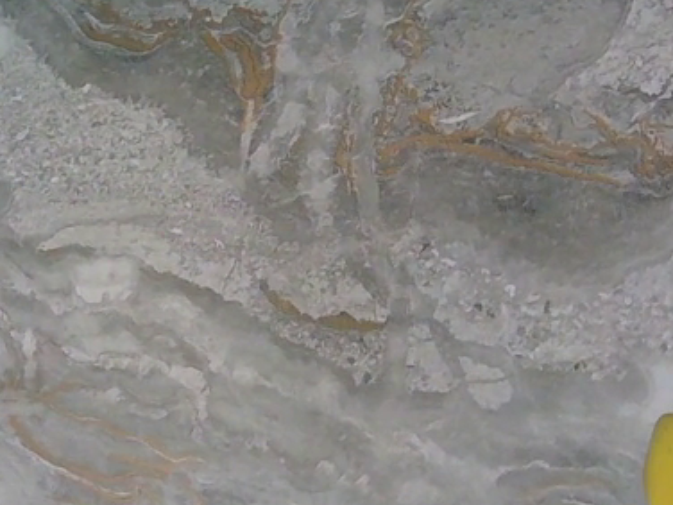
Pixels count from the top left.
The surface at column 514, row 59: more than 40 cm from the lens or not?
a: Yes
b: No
b: No

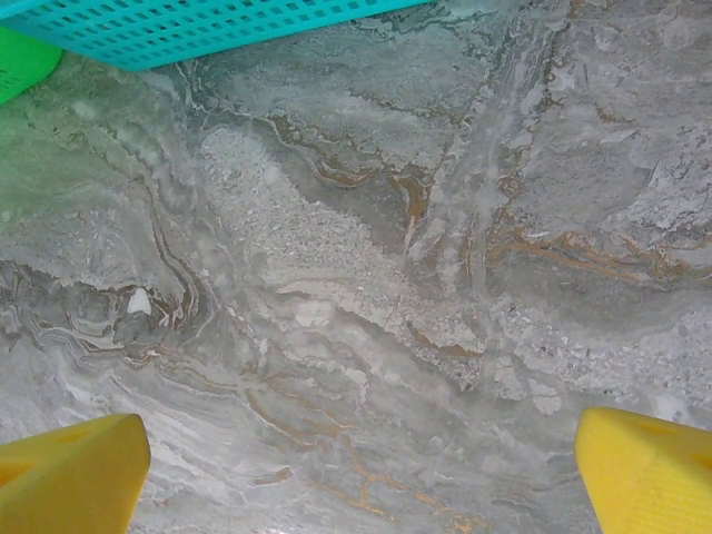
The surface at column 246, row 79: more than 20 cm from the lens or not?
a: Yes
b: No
a: Yes

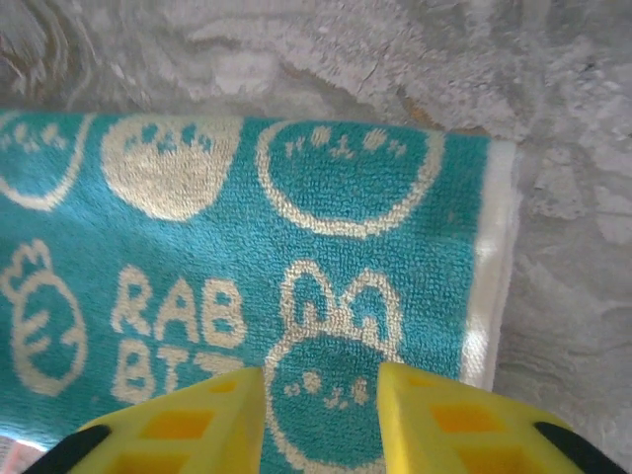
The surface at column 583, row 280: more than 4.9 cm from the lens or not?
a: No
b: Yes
b: Yes

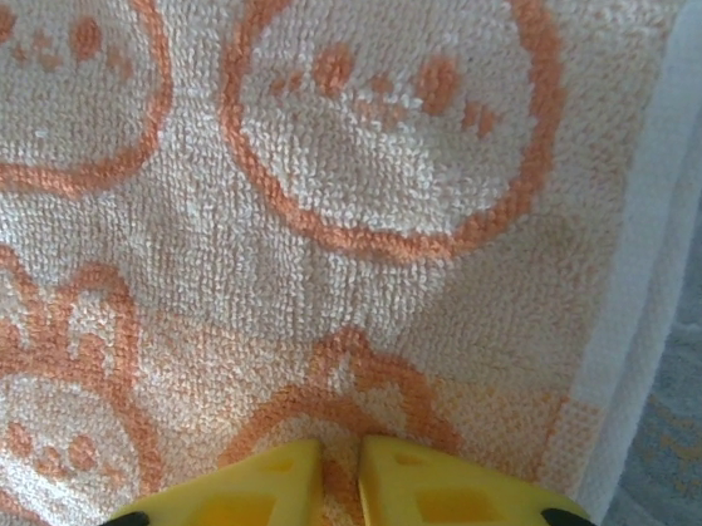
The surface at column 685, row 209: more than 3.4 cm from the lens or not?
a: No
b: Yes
b: Yes

